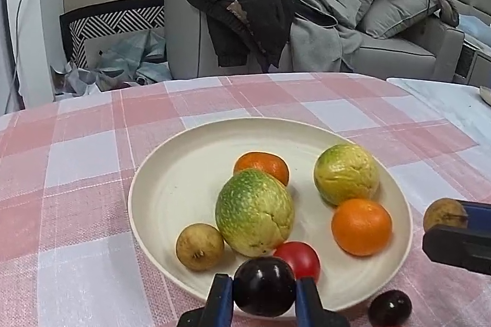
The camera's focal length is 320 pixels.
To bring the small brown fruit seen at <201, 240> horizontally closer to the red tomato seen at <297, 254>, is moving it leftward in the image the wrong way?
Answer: yes
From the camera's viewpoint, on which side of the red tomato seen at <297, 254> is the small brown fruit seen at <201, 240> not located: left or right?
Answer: right
